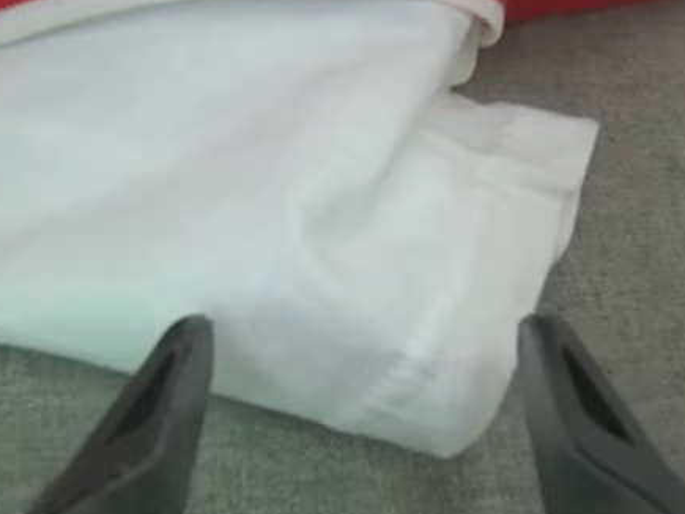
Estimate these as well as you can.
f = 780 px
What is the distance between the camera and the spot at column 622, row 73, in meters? 0.171 meters.
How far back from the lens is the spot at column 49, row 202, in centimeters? 10.6 centimeters.
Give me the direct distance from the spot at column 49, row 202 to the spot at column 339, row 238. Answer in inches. 1.6 inches.
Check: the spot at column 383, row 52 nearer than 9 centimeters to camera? No.
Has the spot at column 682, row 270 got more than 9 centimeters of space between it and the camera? Yes.
